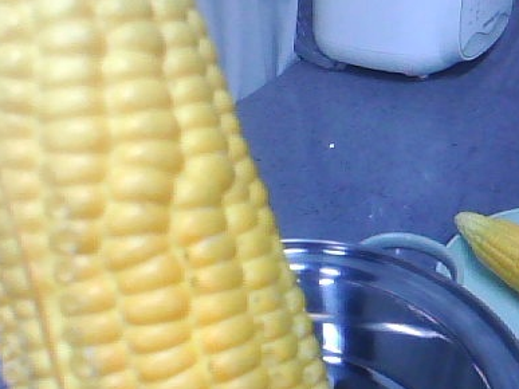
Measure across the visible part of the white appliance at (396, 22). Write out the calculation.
Physical span ≈ 22.5 cm
Edges: (314, 22), (507, 22)
Apparent span = 507 − 314 = 193 px
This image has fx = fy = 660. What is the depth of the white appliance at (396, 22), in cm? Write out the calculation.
Distance = focal length × physical span ÷ apparent span = 660 × 22.5 ÷ 193 = 76.9 cm
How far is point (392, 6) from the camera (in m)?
0.727
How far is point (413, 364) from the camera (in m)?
0.391
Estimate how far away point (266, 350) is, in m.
0.089
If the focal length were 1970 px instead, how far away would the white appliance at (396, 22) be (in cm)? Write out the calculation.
Distance = focal length × physical span ÷ apparent span = 1970 × 22.5 ÷ 193 = 229.7 cm
